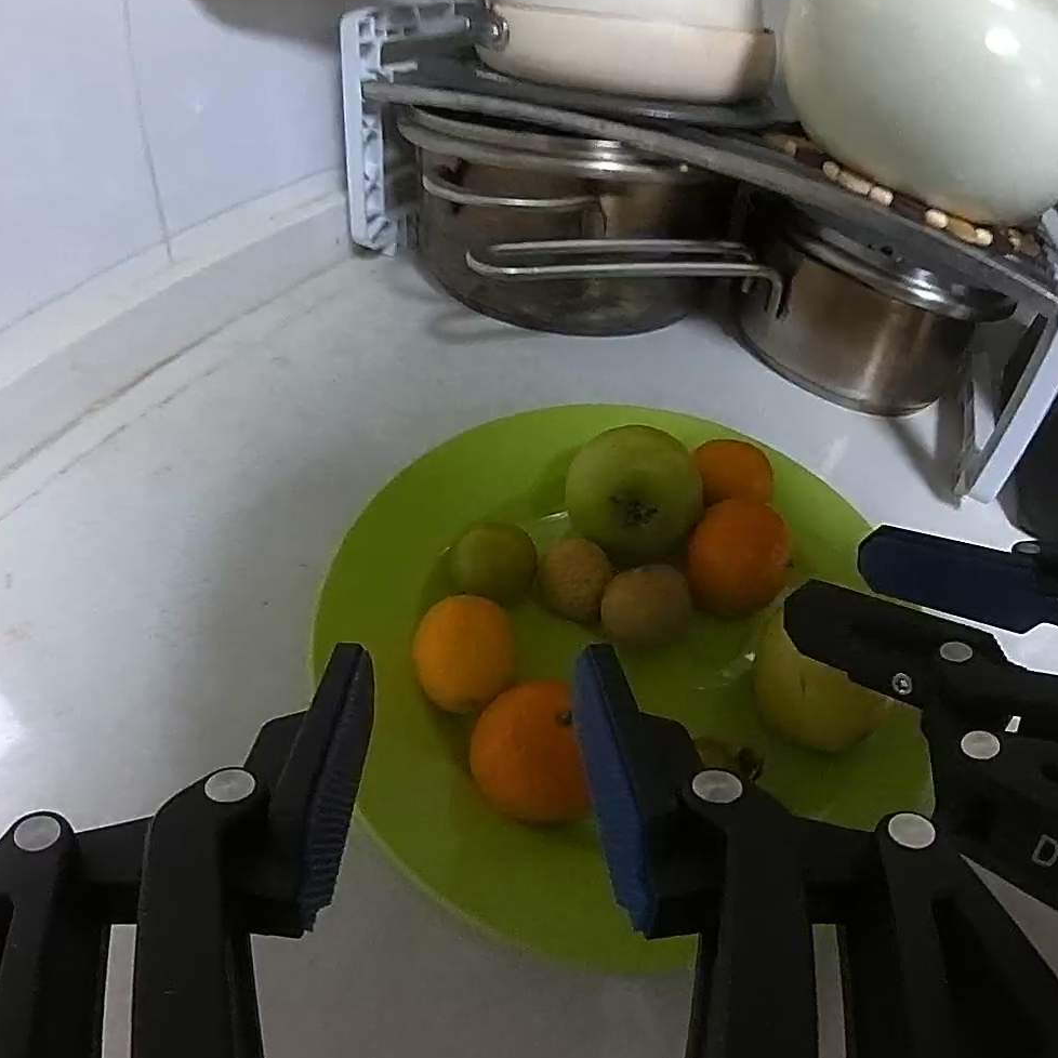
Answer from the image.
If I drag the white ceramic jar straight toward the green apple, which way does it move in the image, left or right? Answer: left
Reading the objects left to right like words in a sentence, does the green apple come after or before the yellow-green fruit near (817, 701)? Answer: before
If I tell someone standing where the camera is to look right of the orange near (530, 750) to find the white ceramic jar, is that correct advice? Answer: yes
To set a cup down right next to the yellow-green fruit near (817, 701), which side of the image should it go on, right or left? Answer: right
